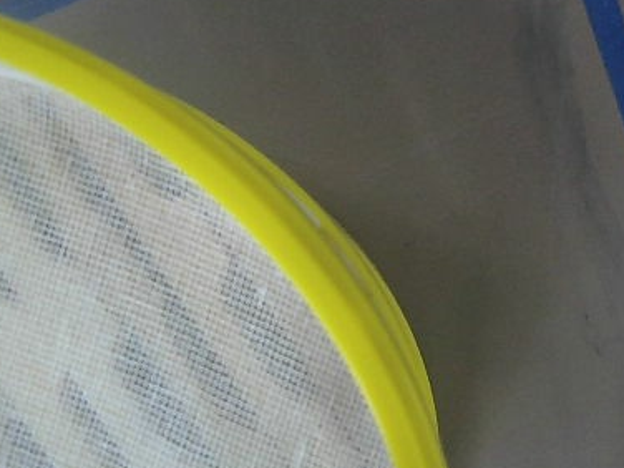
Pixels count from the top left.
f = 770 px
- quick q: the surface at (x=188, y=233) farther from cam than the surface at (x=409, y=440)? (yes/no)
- Yes
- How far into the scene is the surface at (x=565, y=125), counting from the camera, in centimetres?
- Around 23.6 cm.
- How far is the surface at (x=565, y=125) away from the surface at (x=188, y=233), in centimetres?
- They're about 13.6 cm apart.
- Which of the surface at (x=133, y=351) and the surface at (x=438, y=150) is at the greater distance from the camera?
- the surface at (x=438, y=150)
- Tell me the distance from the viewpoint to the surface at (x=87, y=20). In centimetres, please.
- Close to 25.5 cm.
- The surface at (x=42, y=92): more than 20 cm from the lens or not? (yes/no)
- No
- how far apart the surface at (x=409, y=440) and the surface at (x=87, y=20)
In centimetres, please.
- approx 19.4 cm
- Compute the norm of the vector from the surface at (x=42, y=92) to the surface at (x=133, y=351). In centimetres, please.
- That's roughly 5.4 cm.
